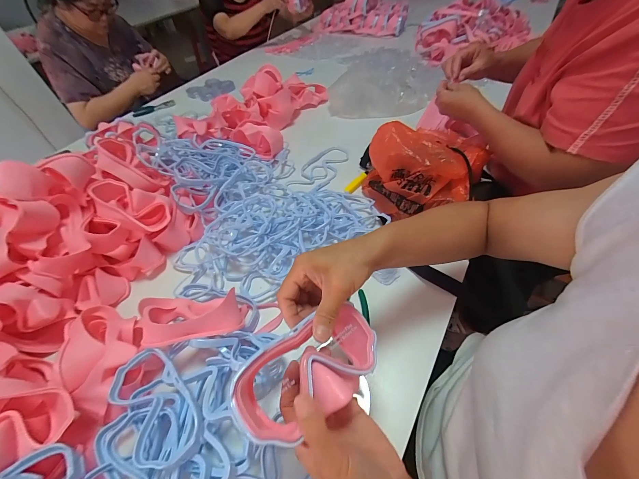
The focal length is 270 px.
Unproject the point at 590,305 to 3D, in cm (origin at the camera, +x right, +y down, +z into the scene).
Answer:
(19.3, 4.7, 19.5)

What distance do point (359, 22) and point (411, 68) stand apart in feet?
1.99

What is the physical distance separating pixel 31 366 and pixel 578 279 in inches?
26.67

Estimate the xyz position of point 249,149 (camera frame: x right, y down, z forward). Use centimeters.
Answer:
(-18.7, -23.9, 72.7)

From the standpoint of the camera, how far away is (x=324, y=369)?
25.0 cm

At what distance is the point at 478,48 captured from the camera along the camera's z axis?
579 millimetres

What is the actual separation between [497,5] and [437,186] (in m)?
1.07

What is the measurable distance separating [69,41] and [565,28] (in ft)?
5.02

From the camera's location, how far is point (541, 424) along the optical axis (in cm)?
20.0

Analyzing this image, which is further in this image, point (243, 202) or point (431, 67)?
point (431, 67)

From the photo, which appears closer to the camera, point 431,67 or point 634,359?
point 634,359

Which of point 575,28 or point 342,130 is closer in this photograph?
point 575,28

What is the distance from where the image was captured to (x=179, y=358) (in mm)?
423

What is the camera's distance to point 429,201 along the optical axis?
1.649 ft

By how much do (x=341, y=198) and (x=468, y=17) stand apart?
97.6 centimetres

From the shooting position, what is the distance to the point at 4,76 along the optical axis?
132.5cm

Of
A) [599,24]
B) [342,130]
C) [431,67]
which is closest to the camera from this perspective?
[599,24]

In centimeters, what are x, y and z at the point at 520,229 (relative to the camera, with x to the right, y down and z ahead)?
(21.7, -1.1, 29.5)

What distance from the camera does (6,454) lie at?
0.29 m

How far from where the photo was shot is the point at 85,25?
1018 millimetres

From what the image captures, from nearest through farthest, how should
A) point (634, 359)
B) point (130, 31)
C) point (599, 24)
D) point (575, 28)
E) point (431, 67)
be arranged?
point (634, 359), point (599, 24), point (575, 28), point (431, 67), point (130, 31)

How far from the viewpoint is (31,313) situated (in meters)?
0.42

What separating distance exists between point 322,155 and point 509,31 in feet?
3.40
